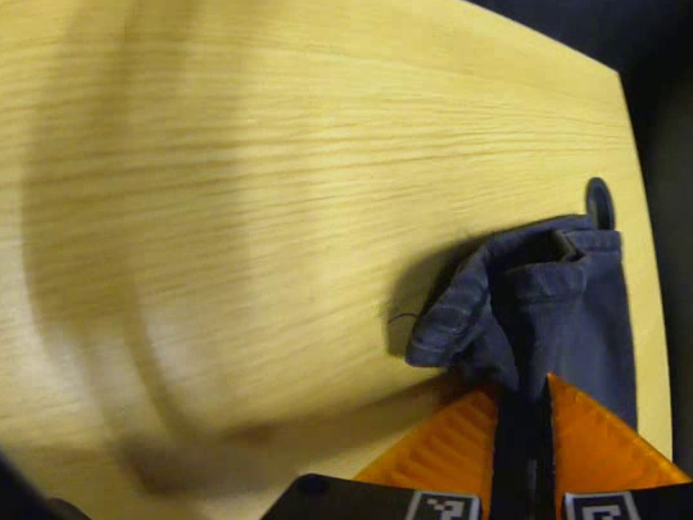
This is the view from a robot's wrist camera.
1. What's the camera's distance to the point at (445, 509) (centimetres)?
I'd say 7.0 cm.
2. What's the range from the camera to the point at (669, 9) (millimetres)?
Roughly 240 mm from the viewpoint.
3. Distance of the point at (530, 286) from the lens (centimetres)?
I'd say 14.4 cm.
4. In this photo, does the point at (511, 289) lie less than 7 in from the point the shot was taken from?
yes
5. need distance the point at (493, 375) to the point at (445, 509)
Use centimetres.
I get 7.9 cm.
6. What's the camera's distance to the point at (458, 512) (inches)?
2.7 in from the camera.
